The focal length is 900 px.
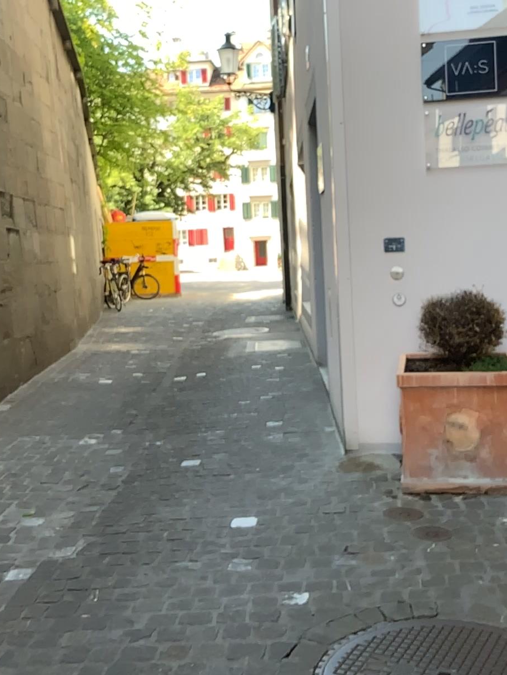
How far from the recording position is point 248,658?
278 cm

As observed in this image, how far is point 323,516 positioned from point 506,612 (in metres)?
1.13

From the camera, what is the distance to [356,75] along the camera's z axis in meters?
4.62

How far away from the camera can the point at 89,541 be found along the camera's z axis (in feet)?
12.7

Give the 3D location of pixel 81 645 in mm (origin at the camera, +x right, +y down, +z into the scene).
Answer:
(-546, 979, 2966)

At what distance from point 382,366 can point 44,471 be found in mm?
1878

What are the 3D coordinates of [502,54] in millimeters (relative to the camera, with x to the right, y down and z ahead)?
(1275, -1445, 4456)

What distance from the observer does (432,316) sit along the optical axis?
412 centimetres

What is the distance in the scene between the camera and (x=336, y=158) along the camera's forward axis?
4.69 metres

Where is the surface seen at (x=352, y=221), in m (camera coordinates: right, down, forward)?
(0.52, -0.61, 4.70)

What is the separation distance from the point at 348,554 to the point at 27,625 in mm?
1196

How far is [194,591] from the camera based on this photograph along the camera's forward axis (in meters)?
3.29

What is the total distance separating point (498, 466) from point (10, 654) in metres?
2.23

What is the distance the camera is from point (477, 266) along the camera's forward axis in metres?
4.61

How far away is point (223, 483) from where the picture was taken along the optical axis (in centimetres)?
453

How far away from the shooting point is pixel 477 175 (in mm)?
4556
